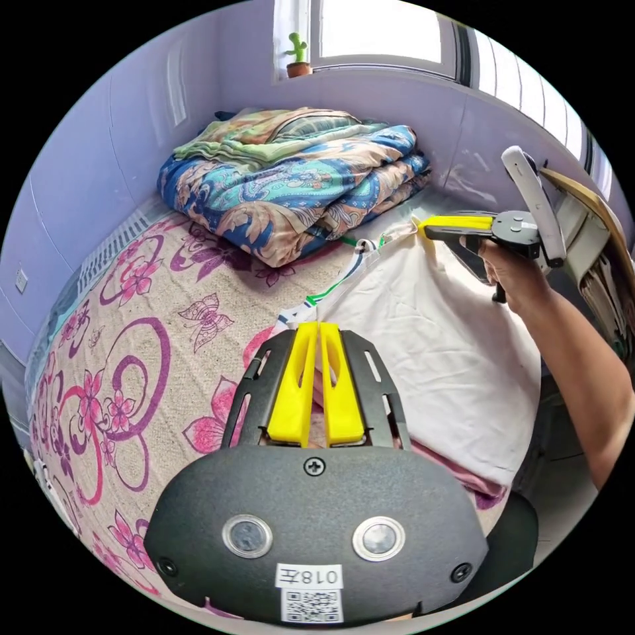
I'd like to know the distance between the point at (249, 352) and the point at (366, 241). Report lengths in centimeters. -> It's about 41.8 cm.
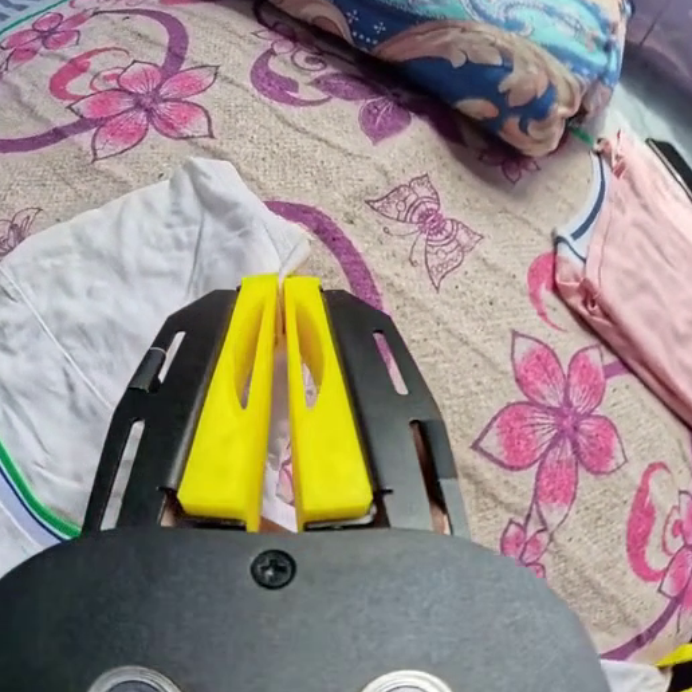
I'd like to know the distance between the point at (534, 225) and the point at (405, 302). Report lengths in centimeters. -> It's about 18.6 cm.
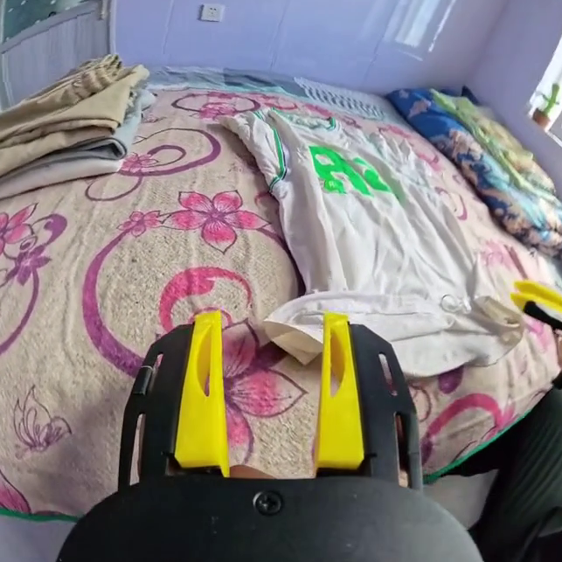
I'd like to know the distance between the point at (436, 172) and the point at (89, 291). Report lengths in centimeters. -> It's about 113.0 cm.
